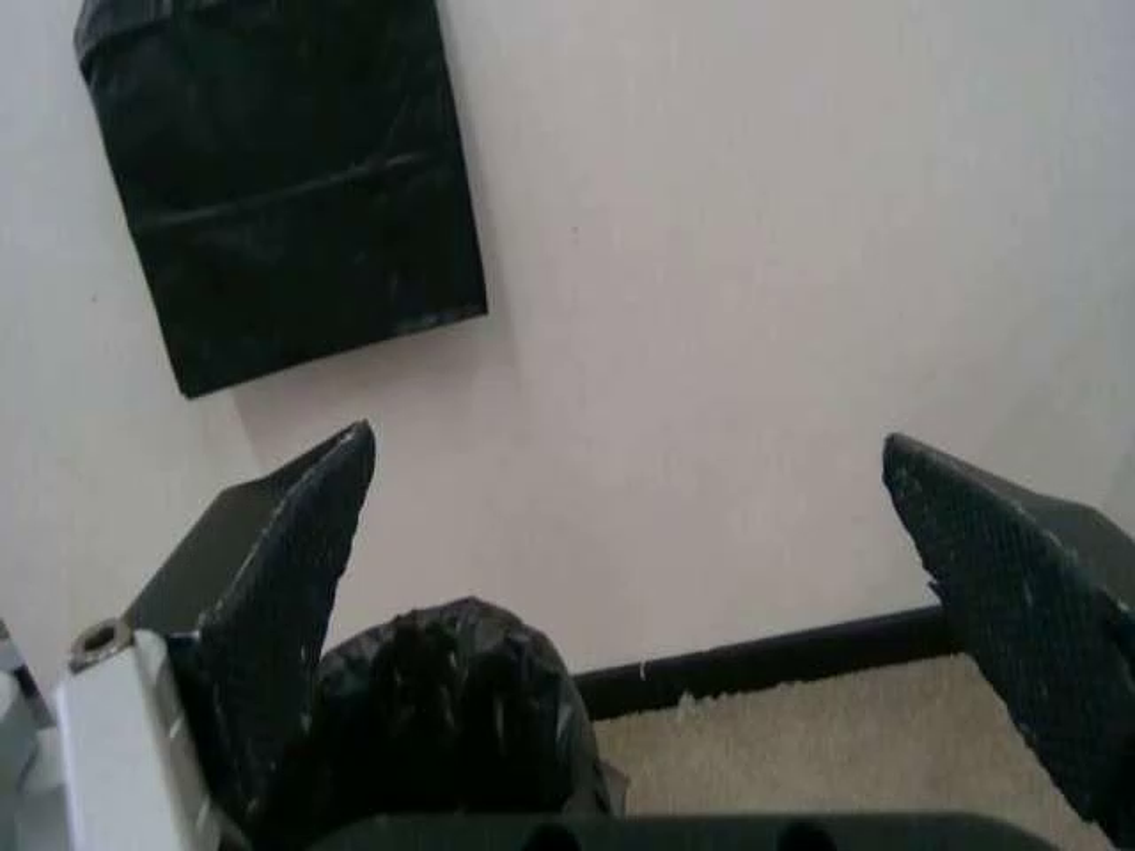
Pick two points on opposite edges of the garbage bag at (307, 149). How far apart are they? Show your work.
Physical span: about 30.7 cm
Edge pixels: (122, 202), (455, 108)
Apparent span = sqrt((455 - 122)^2 + (202 - 108)^2) = 346 px
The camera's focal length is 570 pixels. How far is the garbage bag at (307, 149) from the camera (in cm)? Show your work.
Depth = focal length * physical span / apparent span = 570 * 30.7 / 346 = 50.6 cm
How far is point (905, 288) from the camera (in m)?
0.527
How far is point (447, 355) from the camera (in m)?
0.589
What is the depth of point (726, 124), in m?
0.494
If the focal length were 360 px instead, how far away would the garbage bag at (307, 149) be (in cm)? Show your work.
Depth = focal length * physical span / apparent span = 360 * 30.7 / 346 = 31.9 cm
